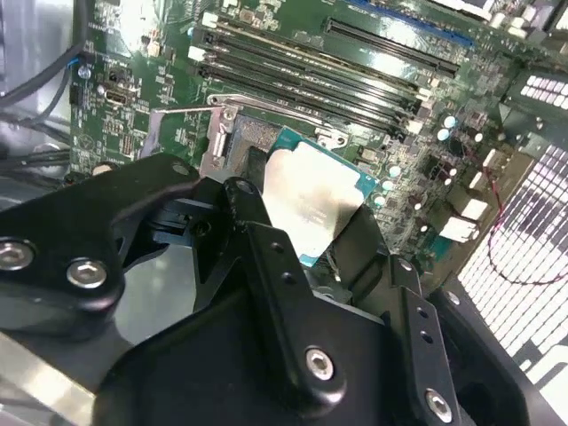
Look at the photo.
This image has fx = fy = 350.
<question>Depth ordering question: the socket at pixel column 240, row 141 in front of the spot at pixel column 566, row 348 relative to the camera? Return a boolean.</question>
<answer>false</answer>
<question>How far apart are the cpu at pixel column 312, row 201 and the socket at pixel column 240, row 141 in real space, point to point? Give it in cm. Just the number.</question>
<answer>12.8</answer>
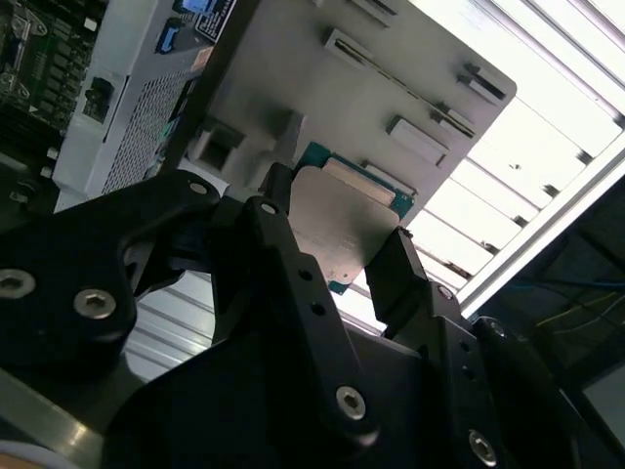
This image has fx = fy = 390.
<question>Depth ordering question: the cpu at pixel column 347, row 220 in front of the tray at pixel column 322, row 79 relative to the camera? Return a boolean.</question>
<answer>true</answer>
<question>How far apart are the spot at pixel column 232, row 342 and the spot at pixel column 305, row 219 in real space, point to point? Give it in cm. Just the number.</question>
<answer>7.4</answer>
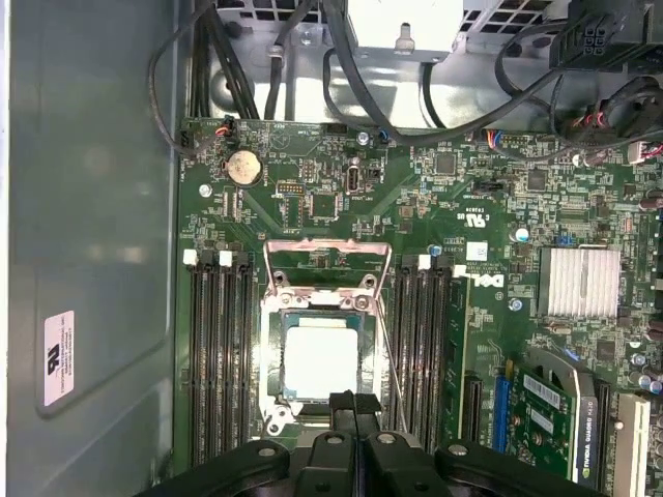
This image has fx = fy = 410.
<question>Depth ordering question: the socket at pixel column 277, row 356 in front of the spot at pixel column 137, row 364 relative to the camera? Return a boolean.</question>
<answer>false</answer>
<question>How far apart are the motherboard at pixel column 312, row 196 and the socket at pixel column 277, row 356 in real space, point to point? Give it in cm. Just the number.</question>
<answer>10.2</answer>
